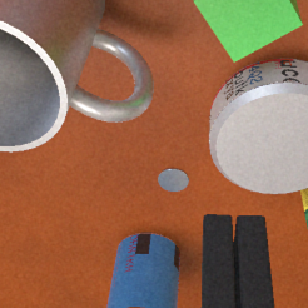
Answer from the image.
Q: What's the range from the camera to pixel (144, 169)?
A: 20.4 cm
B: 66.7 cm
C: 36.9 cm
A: C
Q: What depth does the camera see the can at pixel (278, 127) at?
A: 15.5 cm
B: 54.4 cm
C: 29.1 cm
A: C
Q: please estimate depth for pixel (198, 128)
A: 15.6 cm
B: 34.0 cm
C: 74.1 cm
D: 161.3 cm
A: B
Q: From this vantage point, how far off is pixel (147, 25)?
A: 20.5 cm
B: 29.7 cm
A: B
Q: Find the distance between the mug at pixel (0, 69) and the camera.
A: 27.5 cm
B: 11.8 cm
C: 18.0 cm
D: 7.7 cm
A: A
